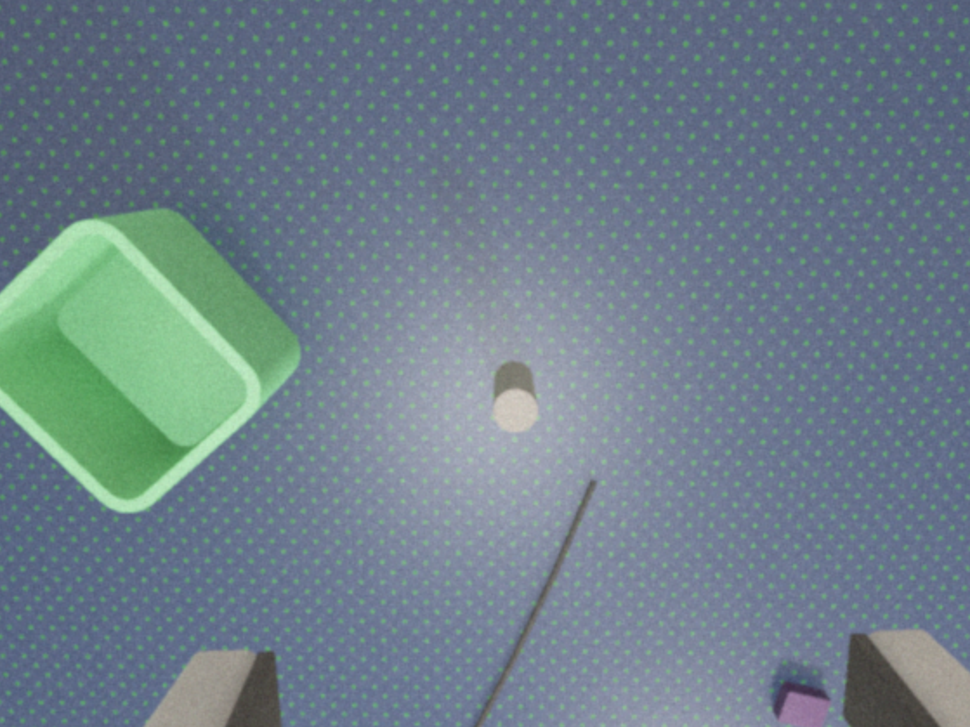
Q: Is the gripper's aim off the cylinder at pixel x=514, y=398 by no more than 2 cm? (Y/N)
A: N.
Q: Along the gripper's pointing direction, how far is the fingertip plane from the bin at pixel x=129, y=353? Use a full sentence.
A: For the fingertips to be even with the bin at pixel x=129, y=353, the arm must advance 35.9 cm.
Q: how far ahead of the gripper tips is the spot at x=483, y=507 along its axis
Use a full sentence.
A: The approach-axis offset between the TCP and the spot at x=483, y=507 is 35.7 cm.
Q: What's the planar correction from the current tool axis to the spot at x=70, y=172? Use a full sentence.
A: The lateral and vertical move bringing the gripper in line with the spot at x=70, y=172 is 22.1 cm left and 6.2 cm up.
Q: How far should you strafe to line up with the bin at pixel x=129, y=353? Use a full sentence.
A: The sideways correction needed to align the end effector with the bin at pixel x=129, y=353 is 20.0 cm left.
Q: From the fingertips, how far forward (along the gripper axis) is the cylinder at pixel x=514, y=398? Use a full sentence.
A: The cylinder at pixel x=514, y=398 lies ahead of the gripper tips, along the gripper axis, by 29.7 cm.
